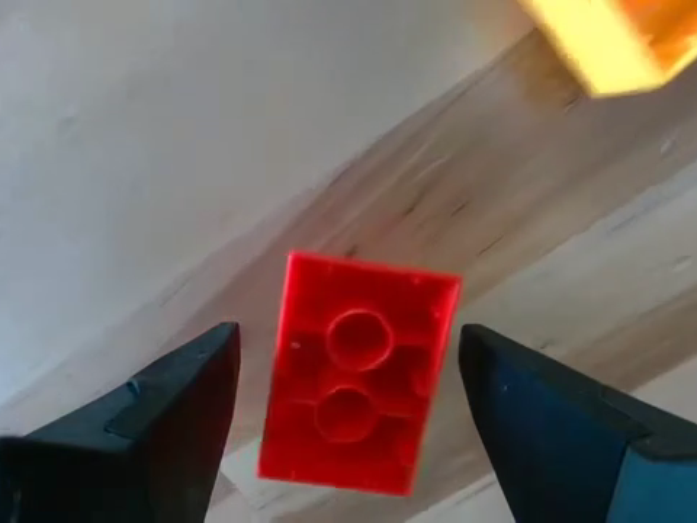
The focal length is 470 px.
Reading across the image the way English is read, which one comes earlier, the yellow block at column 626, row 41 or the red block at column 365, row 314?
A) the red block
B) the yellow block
A
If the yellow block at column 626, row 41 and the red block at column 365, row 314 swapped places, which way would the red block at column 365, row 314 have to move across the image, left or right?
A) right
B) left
A
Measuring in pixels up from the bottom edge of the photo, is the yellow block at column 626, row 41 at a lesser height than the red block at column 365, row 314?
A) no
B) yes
A
